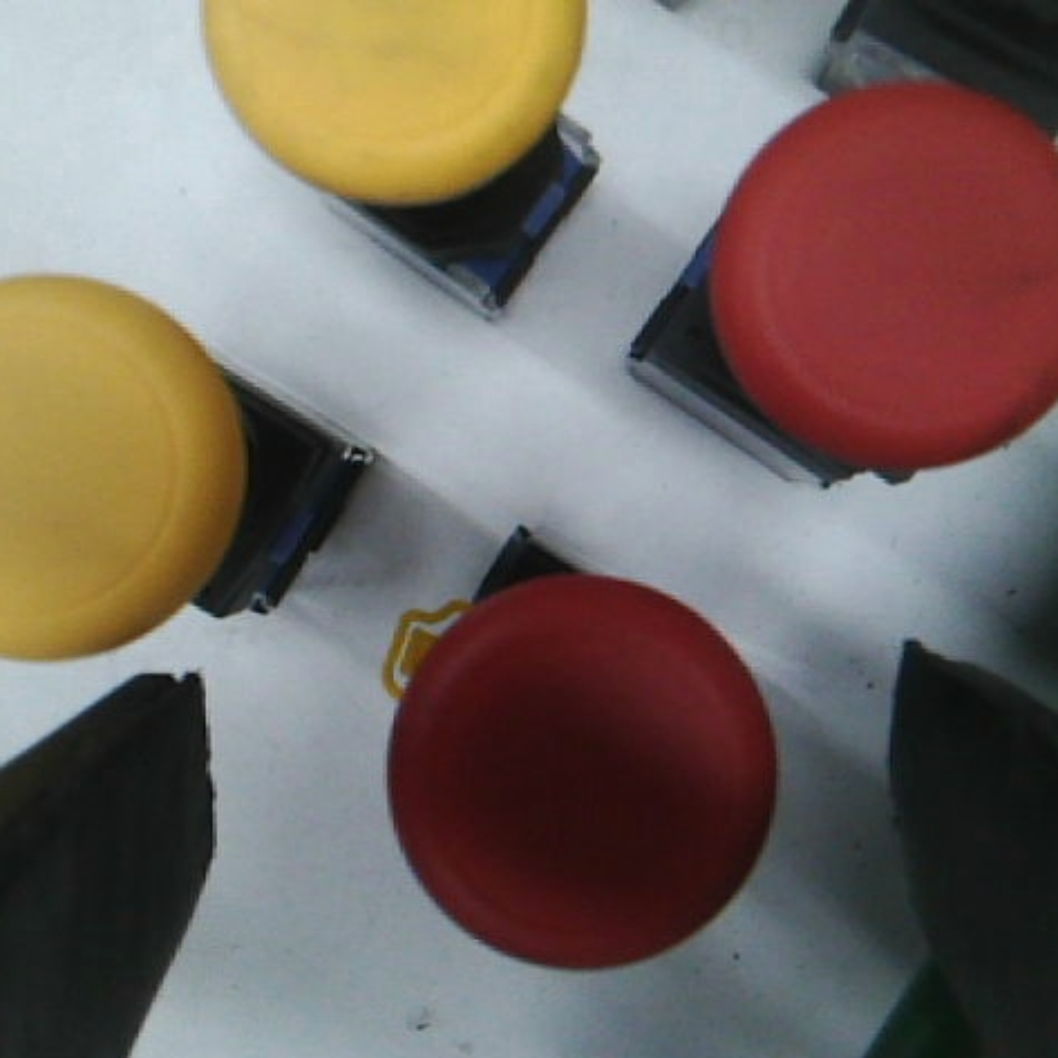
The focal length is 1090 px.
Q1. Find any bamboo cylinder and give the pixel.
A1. No bamboo cylinder in view.

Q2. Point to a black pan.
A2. Not found.

Q3. need width of the red button at <580, 770>
[millimetres] Just the number.
A3. 38

